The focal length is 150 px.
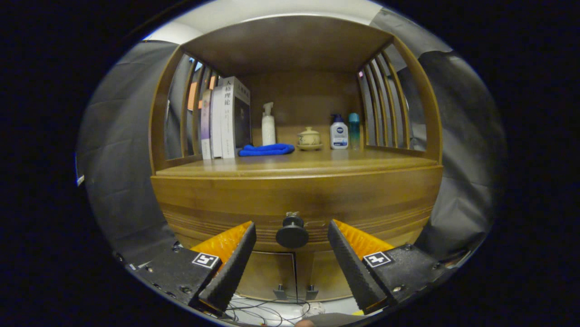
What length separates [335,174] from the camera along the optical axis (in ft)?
0.566

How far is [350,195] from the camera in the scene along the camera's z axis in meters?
0.172

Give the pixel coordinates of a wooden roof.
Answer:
(286, 42)

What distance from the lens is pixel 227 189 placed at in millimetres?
176

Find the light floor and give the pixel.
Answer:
(281, 313)

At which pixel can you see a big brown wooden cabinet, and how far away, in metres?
(297, 199), 0.175 metres

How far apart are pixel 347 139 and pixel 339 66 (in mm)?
337

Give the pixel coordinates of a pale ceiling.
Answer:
(281, 9)

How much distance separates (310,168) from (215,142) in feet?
1.004

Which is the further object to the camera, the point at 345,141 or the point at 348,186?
the point at 345,141

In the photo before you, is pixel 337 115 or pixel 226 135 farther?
pixel 337 115

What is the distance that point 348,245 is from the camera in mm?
90

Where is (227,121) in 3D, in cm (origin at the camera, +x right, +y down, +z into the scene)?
(-17.9, -13.6, 34.5)

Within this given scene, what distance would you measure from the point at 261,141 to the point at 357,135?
34.5 centimetres

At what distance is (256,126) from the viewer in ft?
1.674

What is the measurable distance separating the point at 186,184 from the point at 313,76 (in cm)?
57.4

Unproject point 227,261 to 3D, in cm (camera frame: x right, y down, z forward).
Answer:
(-4.5, 7.4, 6.8)

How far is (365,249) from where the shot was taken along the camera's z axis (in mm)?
81

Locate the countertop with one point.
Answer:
[317, 165]

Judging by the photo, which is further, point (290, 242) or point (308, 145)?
point (308, 145)

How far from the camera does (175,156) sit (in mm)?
784

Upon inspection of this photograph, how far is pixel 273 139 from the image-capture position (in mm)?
473
